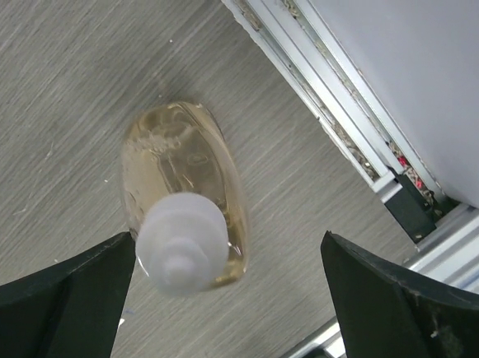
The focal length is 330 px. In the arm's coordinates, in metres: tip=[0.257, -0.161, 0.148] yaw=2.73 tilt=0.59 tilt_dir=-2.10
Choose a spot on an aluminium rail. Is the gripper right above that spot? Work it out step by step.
Aluminium rail: at (335, 132)
Going straight down, the gripper lands at: (217, 177)
Error right in the image ≈ 0.109 m
Error up in the image ≈ 0.037 m
Image right, in the arm's axes = (cos(yaw), sin(yaw)) = (cos(2.73), sin(2.73)) = (-0.916, 0.400)
Image up, in the arm's axes = (-sin(yaw), cos(yaw)) = (-0.400, -0.916)
Move = error right · image right + error up · image up = 0.109 · (-0.916, 0.400) + 0.037 · (-0.400, -0.916) = (-0.115, 0.010) m
New position = tip + move = (0.257, -0.161) + (-0.115, 0.010) = (0.142, -0.151) m
Length of the move = √((-0.115)² + 0.010²) = 0.115 m
Lined up (within 0.02 m)? 0.115 ≥ 0.02, so no
